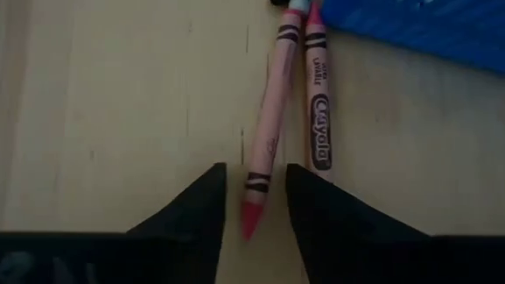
- To get my fingers lined up with the blue basket at pixel 424,8, which way and how far do I move sideways?
a: right by 5.0 cm
b: left by 5.0 cm
- a
- By how much, and which way, is the pink crayon at pixel 268,118 off to the side of the gripper (centimeters)?
- Right by 0.4 cm
- How far must you still advance to be level with the pink crayon at pixel 268,118 (centimeters)?
- 0.8 cm
- Need depth of the blue basket at pixel 424,8 from the camera.
a: 18.1 cm
b: 8.7 cm
- b
- In the wrist cam view, is the blue basket at pixel 424,8 up or down from where the gripper points, and by how much?
a: down by 6.1 cm
b: up by 6.1 cm
- b
